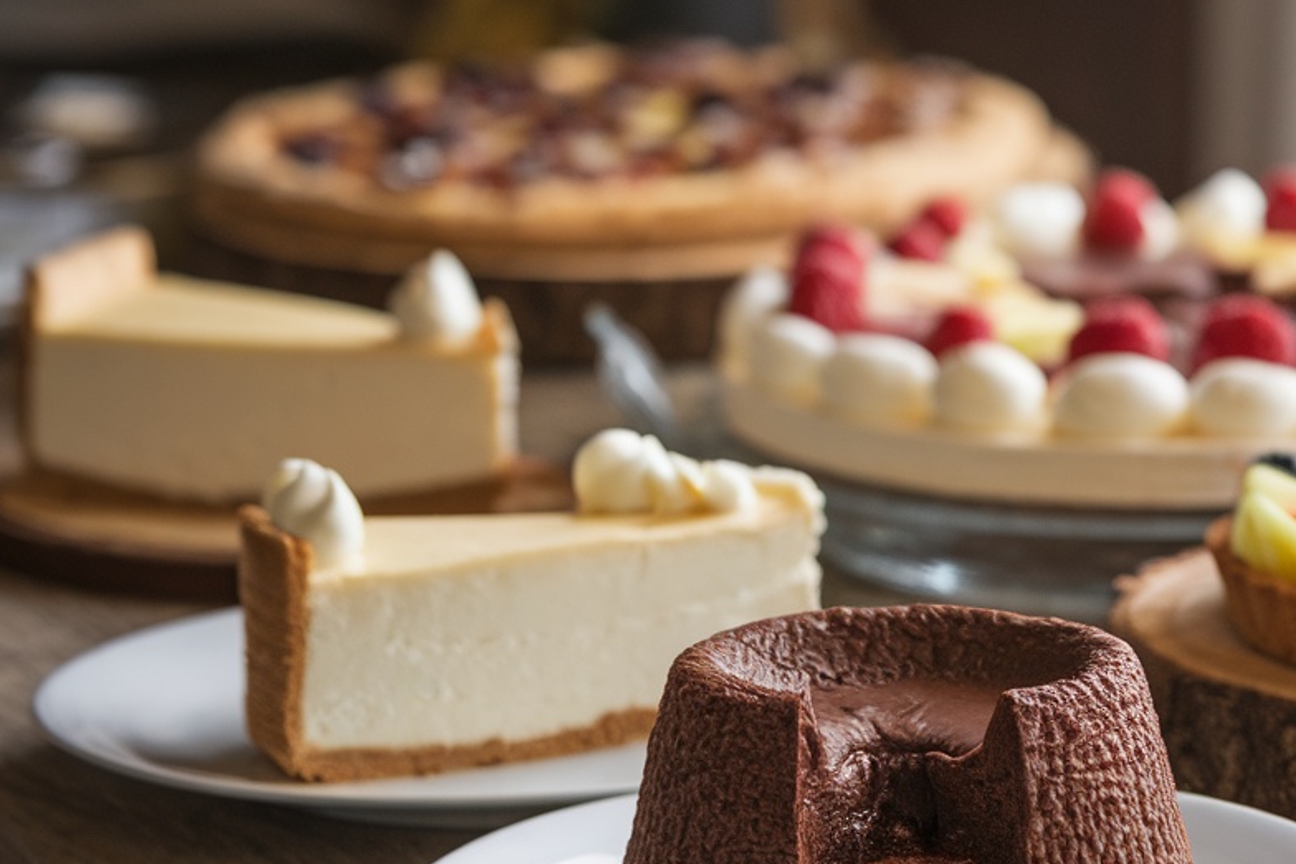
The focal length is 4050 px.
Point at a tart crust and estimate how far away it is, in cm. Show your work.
Location: (599, 207)
Edge pixels: (195, 207), (1057, 164)
Span in pixels = √((1057 − 195)² + (207 − 164)²) = 863 px
Real span ≈ 25.3 cm
Depth = focal length × real span ÷ span in pixels = 4050 × 25.3 ÷ 863 = 118.7 cm
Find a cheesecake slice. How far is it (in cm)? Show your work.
Location: (503, 612)
Edge pixels: (247, 669), (820, 532)
Span in pixels = √((820 − 247)² + (669 − 532)²) = 589 px
Real span ≈ 11.7 cm
Depth = focal length × real span ÷ span in pixels = 4050 × 11.7 ÷ 589 = 80.4 cm
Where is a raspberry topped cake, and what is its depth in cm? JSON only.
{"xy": [1111, 352], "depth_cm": 92.8}
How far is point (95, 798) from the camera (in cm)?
81.1
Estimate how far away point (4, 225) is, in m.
1.18
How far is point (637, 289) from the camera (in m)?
1.14
